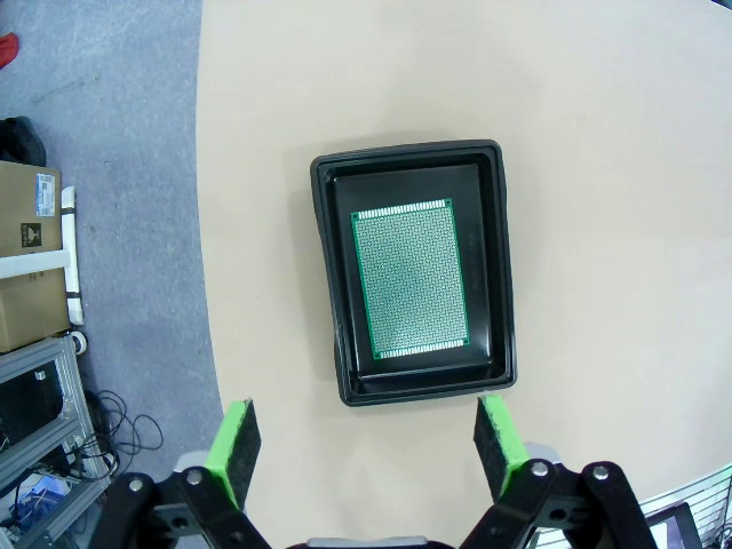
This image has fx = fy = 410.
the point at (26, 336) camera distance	96.6 cm
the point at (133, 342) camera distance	123.4 cm
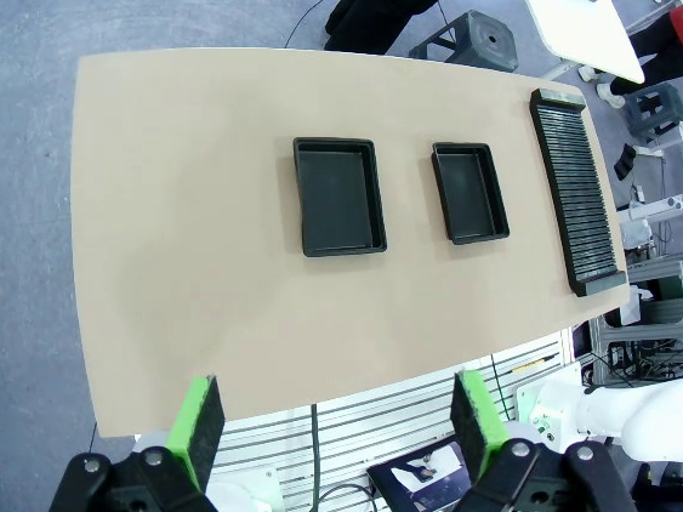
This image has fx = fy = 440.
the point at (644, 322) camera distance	197.9 cm
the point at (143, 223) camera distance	59.0 cm
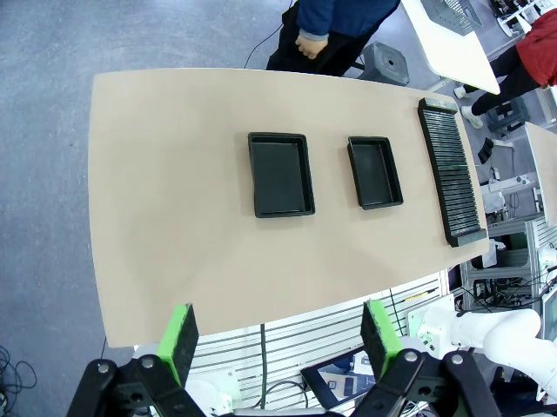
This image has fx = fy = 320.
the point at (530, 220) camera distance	148.3 cm
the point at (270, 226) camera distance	68.2 cm
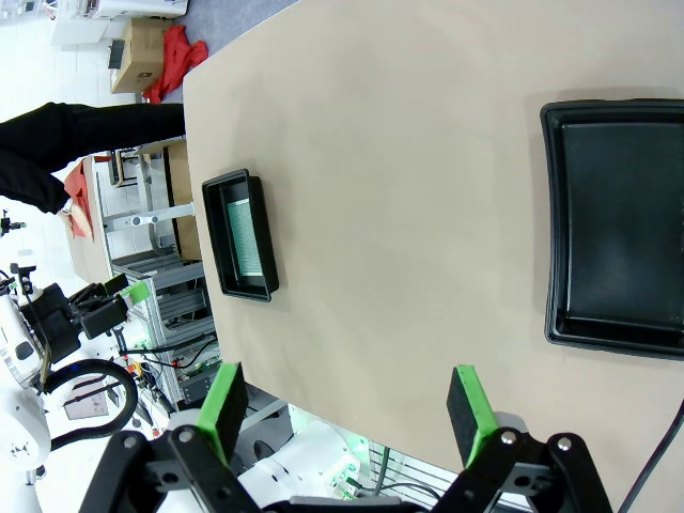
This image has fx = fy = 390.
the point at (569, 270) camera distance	28.2 cm
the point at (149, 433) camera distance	189.5 cm
